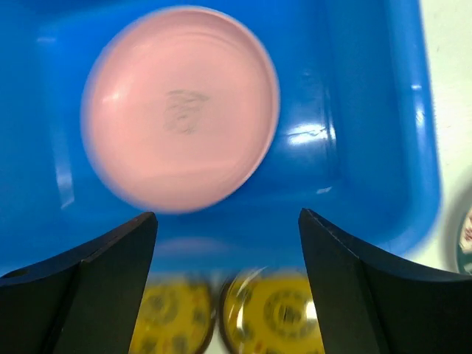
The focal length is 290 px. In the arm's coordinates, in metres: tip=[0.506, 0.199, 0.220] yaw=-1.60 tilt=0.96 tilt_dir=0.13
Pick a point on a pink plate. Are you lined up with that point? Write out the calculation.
Pink plate: at (181, 108)
Where the gripper would land if lowered straight down: (267, 207)
Offset right in the picture ≈ -0.089 m
Offset up in the picture ≈ 0.107 m
Picture right, in the arm's axes = (cos(yaw), sin(yaw)) = (cos(-1.60), sin(-1.60)) = (-0.029, -1.000)
Picture up, in the arm's axes = (-sin(yaw), cos(yaw)) = (1.000, -0.029)
Move = offset right * picture right + offset up * picture up = -0.089 * (-0.029, -1.000) + 0.107 * (1.000, -0.029) = (0.110, 0.086) m
Target = tip + move = (0.506, 0.199) + (0.110, 0.086) = (0.616, 0.285) m
Distance to move = sqrt(0.110^2 + 0.086^2) = 0.140 m
Lined up (within 0.02 m)? 0.140 >= 0.02, so no
